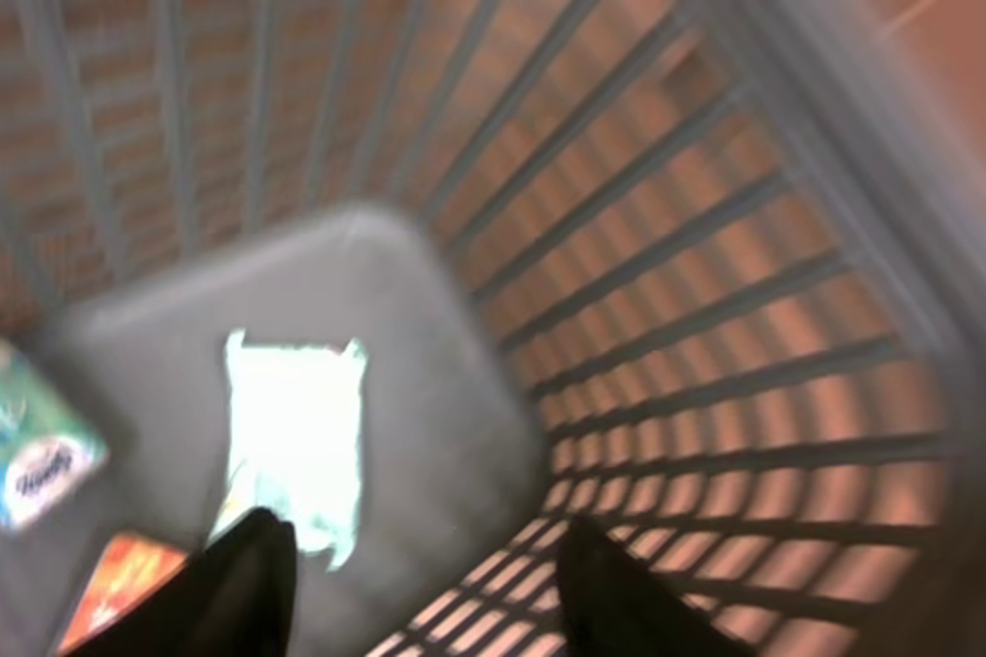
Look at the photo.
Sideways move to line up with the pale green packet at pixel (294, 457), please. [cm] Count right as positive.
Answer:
-7.0
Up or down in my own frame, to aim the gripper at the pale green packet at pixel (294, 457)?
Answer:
down
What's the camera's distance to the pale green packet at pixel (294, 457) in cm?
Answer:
33.2
